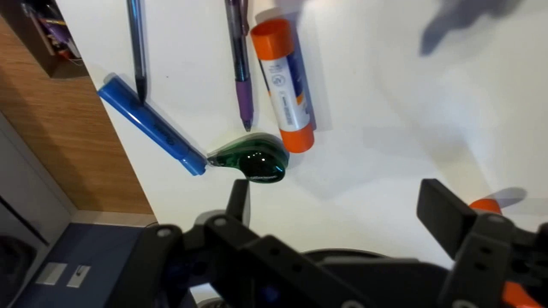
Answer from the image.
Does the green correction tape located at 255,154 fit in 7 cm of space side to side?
Yep.

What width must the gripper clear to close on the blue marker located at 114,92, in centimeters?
2.1 cm.

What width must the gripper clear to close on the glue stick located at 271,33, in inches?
1.0 in.

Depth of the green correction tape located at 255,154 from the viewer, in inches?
11.6 in.

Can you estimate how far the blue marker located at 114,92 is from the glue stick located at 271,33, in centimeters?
16.0 cm.

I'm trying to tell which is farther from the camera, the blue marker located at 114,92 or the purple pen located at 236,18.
The blue marker.

